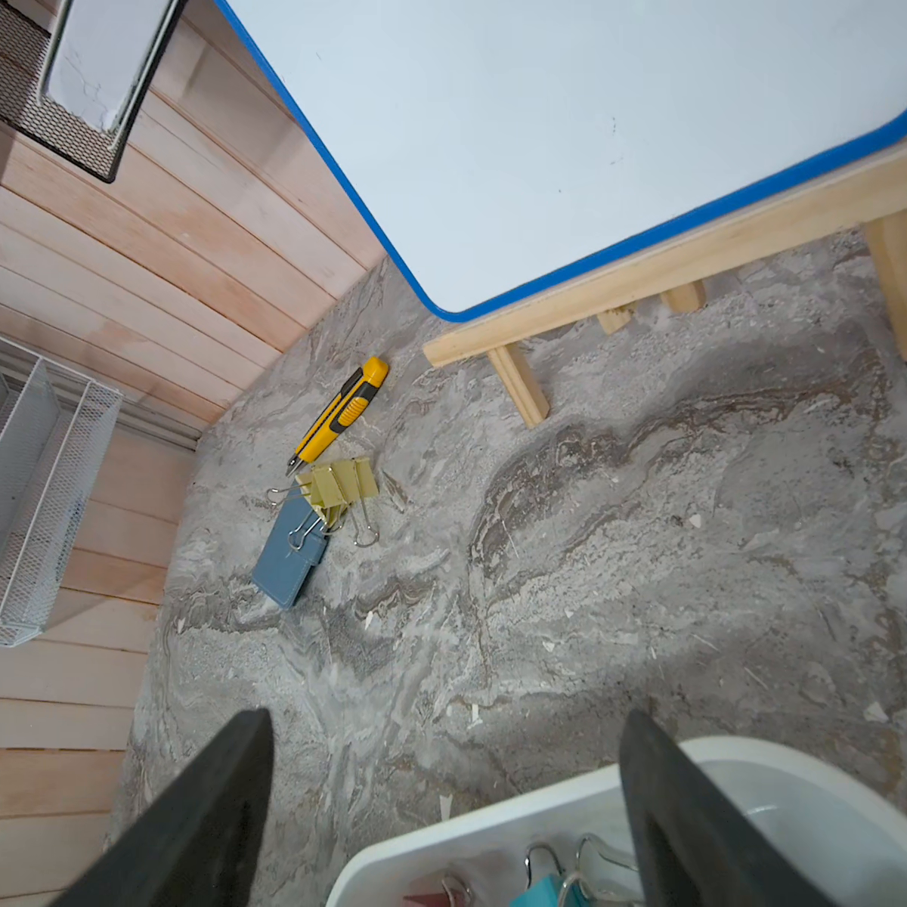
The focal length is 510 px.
distance camera to the whiteboard @ x=531, y=137:
19.9 cm
the whiteboard @ x=531, y=137 alignment move from the gripper's centerline:
right by 3.2 cm, then up by 10.1 cm
